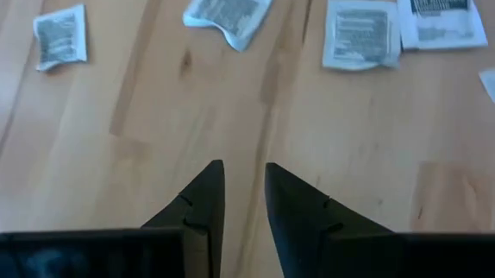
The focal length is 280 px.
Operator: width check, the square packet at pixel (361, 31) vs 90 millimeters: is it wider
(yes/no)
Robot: no
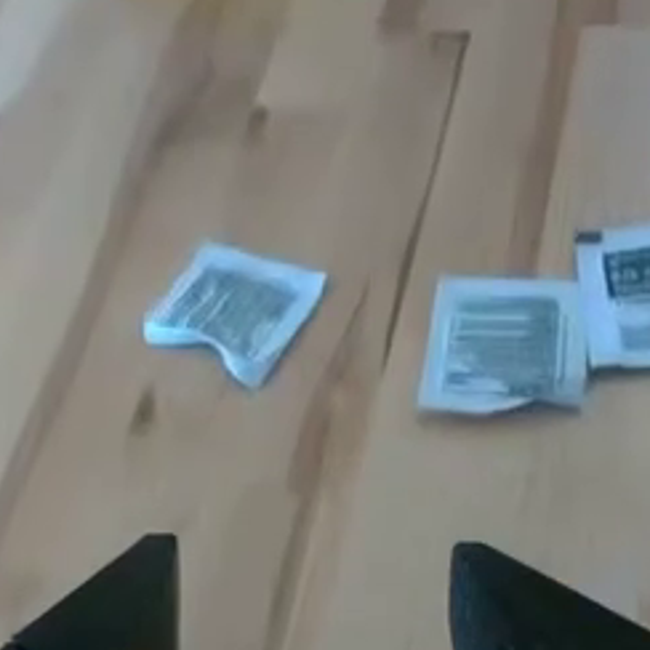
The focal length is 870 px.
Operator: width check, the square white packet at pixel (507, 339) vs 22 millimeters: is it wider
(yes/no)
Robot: yes
